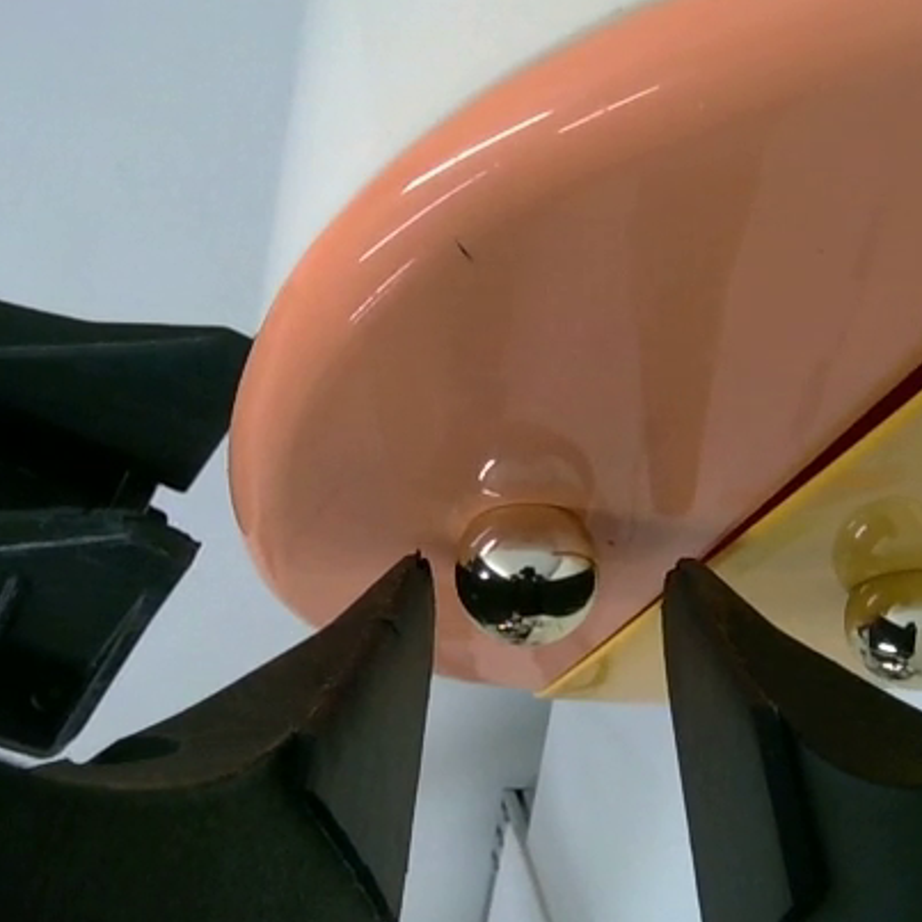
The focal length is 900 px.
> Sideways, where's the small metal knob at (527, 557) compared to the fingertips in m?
Left 0.003 m.
